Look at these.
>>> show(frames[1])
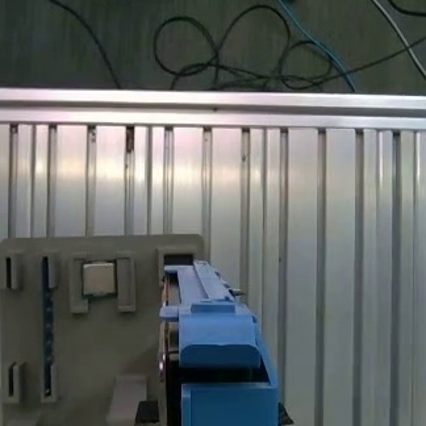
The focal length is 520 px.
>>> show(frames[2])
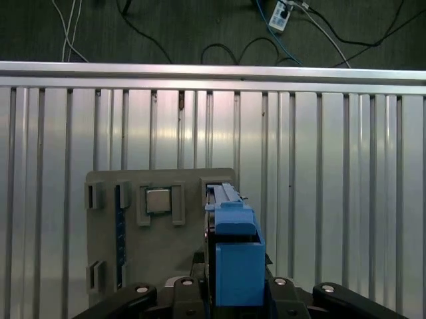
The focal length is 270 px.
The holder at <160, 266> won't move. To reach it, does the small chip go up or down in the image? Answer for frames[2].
Down
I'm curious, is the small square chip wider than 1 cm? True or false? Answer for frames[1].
True
